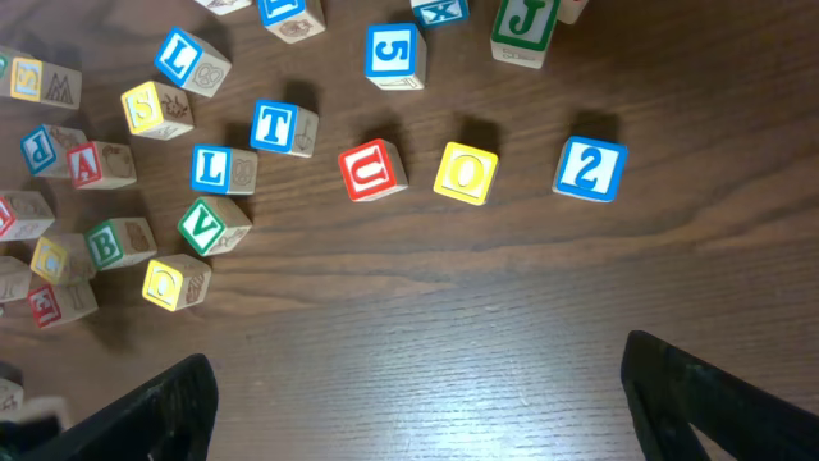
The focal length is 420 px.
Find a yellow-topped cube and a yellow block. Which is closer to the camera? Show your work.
Yellow-topped cube: pixel (177, 275), depth ≈ 28.7 cm
Yellow block: pixel (467, 168), depth ≈ 23.3 cm
Comparison: 23.3 < 28.7
Closer: yellow block
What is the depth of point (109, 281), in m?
0.341
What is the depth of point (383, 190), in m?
0.246
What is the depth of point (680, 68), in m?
0.230
